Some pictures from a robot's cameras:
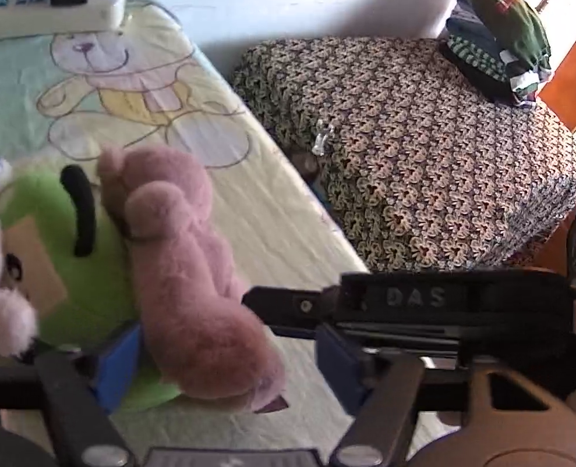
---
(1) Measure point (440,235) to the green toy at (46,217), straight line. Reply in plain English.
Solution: That's roughly 47.1 centimeters.
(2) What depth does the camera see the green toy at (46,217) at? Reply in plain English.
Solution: Roughly 16.7 centimeters.
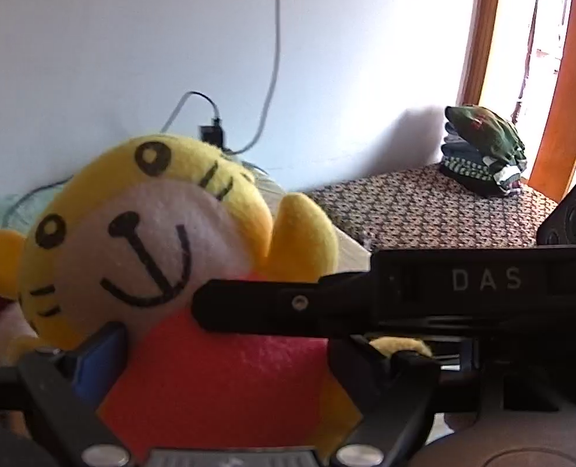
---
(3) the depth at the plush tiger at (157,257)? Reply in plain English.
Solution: It's roughly 13.2 centimeters from the lens.
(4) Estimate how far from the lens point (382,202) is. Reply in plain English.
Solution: Point (382,202) sits about 101.9 centimeters away.
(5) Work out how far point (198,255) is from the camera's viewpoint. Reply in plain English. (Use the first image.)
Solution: Estimated at 16.8 centimeters.
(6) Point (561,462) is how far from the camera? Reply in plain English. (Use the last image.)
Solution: About 5.6 centimeters.
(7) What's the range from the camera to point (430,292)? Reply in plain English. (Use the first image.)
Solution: Close to 13.5 centimeters.
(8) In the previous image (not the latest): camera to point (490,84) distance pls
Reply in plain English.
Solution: Estimated at 80.4 centimeters.
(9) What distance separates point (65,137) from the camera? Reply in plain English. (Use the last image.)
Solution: Looks like 65.2 centimeters.
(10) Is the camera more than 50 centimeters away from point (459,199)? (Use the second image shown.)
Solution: Yep.
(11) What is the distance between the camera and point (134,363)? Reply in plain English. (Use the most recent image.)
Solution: The depth is 12.2 centimeters.
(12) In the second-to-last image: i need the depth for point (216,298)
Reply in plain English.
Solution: It's 15.8 centimeters away.
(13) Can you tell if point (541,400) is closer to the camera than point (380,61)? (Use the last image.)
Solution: Yep.
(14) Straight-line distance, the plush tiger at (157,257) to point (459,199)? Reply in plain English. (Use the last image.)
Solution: Roughly 109.1 centimeters in a straight line.
